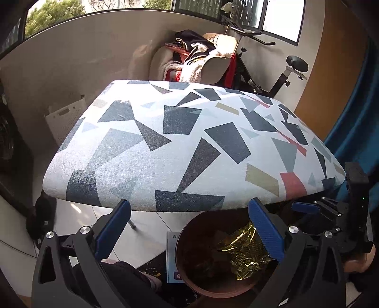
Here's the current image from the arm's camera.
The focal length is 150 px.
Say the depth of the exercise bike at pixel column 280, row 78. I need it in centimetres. Approximately 91.0cm.
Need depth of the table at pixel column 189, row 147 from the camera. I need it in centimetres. Approximately 31.7cm.
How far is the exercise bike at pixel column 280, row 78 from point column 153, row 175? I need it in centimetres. Approximately 126.1cm.
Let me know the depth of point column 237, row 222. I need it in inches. Approximately 16.4in.
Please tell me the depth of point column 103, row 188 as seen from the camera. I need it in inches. Approximately 8.7in.
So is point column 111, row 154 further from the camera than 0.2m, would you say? Yes.
